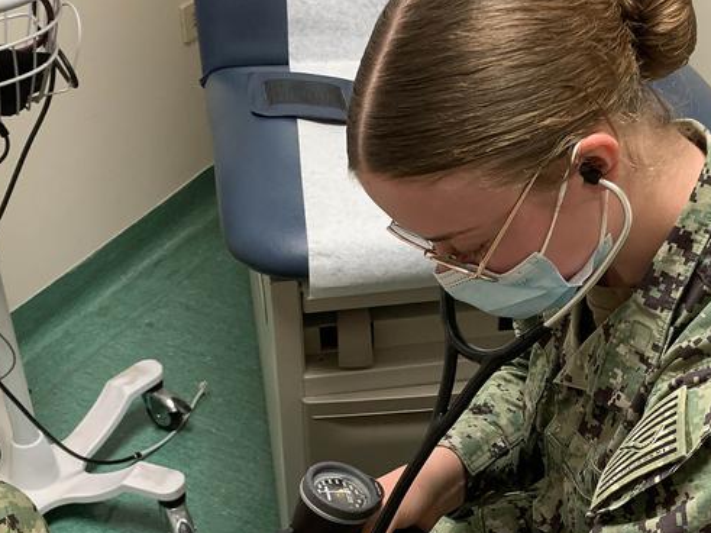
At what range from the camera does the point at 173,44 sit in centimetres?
234

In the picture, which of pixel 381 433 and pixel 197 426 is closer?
pixel 381 433

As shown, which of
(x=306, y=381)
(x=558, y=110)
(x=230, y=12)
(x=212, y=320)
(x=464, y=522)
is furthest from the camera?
(x=212, y=320)

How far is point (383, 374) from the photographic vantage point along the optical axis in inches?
54.0

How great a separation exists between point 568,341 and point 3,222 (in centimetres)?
135

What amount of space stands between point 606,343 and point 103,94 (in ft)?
5.09

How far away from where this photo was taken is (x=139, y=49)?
2.24 m

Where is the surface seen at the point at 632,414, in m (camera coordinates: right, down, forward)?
(0.22, 0.12, 0.83)

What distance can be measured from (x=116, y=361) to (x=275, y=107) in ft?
2.46

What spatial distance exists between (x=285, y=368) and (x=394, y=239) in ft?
0.72

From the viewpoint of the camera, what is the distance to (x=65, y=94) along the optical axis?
2044 millimetres

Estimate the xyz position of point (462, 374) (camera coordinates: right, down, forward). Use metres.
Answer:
(0.14, 0.14, 1.38)

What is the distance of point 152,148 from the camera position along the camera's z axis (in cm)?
235

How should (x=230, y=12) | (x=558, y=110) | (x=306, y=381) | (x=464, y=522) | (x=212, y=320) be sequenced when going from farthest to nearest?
(x=212, y=320)
(x=230, y=12)
(x=306, y=381)
(x=464, y=522)
(x=558, y=110)

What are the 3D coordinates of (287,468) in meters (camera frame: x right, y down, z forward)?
(-0.09, 0.28, 1.44)

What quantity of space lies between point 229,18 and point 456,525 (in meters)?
0.96

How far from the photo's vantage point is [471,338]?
4.50 ft

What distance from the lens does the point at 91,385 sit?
2014 mm

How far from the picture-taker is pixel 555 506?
1.00m

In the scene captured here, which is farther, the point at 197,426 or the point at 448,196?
the point at 197,426

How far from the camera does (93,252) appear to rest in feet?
7.36

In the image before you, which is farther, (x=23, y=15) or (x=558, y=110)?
(x=23, y=15)

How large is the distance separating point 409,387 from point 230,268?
3.35 ft
